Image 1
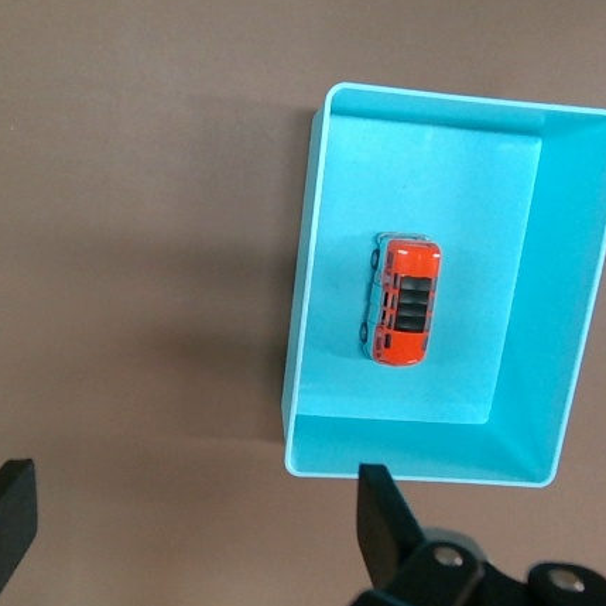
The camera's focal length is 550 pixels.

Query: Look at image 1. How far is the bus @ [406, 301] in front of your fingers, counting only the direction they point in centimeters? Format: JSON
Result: {"estimate_cm": 31.8}
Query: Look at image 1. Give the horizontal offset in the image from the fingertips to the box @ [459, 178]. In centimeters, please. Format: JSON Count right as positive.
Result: {"right_cm": 22.5}
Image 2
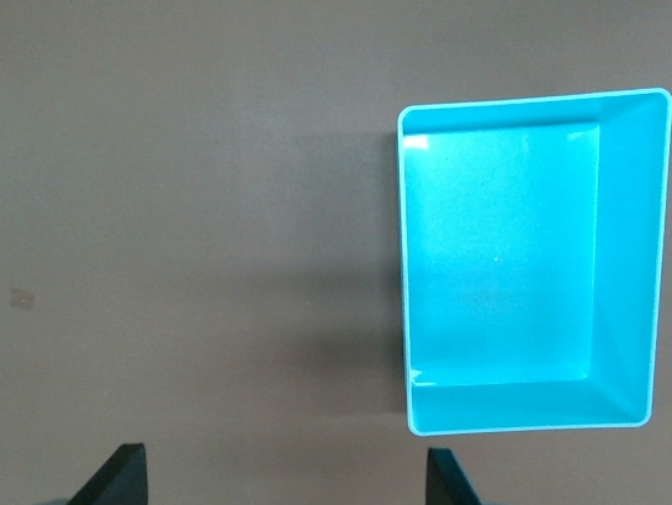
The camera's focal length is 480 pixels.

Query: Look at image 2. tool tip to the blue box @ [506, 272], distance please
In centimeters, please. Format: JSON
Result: {"estimate_cm": 45.0}
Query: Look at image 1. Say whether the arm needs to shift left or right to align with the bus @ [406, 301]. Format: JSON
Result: {"estimate": "right"}
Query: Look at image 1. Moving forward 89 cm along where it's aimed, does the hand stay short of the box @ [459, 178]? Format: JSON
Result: {"estimate": false}
